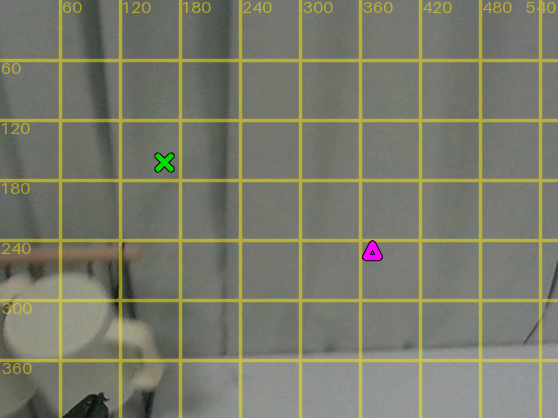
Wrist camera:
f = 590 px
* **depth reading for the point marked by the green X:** 0.504 metres.
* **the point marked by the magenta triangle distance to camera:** 0.556 metres.
